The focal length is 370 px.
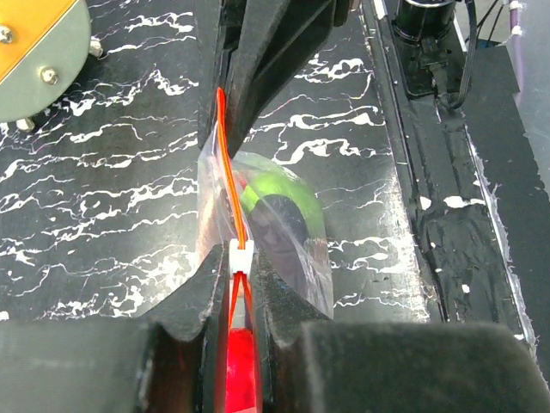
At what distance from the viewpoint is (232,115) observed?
0.478 feet

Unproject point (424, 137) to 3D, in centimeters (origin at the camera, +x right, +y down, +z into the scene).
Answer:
(16.6, -7.7, 42.7)

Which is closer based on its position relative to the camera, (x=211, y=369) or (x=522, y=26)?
(x=211, y=369)

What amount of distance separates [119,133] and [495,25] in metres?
0.49

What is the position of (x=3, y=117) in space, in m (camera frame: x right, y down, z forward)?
(-0.366, -0.120, 0.469)

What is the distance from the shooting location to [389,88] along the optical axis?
0.45 meters

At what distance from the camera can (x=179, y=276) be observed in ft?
1.39

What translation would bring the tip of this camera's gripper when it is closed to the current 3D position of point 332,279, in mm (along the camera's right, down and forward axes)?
(73, 56, 247)

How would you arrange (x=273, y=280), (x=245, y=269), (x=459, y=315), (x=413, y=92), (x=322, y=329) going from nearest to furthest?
1. (x=322, y=329)
2. (x=273, y=280)
3. (x=245, y=269)
4. (x=459, y=315)
5. (x=413, y=92)

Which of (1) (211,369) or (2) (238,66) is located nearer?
(1) (211,369)

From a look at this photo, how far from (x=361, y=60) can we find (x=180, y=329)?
468 millimetres

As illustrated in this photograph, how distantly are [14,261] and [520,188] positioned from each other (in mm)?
606

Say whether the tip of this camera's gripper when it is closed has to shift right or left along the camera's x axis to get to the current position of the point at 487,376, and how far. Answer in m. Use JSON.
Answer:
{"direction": "right", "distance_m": 0.031}

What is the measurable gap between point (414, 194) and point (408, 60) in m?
0.17

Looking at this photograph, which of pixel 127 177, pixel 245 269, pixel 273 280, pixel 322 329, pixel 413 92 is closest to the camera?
pixel 322 329

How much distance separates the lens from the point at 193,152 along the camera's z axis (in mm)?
470

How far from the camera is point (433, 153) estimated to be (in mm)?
420

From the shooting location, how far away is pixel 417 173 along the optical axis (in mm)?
416

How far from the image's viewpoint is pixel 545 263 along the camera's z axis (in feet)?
1.20

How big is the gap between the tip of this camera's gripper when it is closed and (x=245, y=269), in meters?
0.02

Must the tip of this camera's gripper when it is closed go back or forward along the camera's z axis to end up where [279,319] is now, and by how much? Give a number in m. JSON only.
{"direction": "back", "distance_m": 0.070}

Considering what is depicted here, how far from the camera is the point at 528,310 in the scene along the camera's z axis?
35.7 centimetres

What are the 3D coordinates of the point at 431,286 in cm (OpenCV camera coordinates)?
(15.5, 8.0, 38.0)

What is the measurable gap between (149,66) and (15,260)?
326 mm

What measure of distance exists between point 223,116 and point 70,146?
0.46m

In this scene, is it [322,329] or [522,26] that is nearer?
[322,329]

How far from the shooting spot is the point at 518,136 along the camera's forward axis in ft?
1.34
